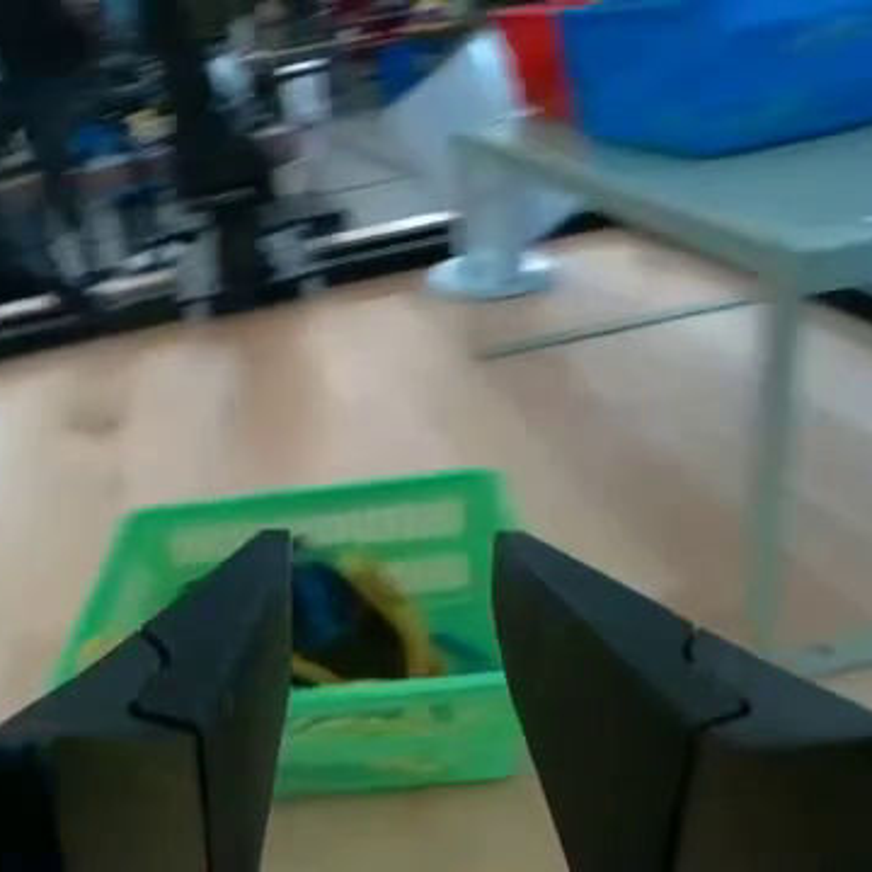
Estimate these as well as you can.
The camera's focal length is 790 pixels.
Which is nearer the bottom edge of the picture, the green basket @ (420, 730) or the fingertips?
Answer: the green basket @ (420, 730)
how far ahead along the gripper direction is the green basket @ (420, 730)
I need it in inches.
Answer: 3.5 inches
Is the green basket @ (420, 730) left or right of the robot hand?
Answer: right
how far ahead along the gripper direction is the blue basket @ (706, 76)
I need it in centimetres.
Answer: 21.2 centimetres
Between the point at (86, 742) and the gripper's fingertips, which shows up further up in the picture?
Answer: the gripper's fingertips
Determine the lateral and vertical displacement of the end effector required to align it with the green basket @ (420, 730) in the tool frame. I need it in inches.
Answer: right 0.6 inches, down 4.2 inches
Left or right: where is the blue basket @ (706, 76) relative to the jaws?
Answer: right
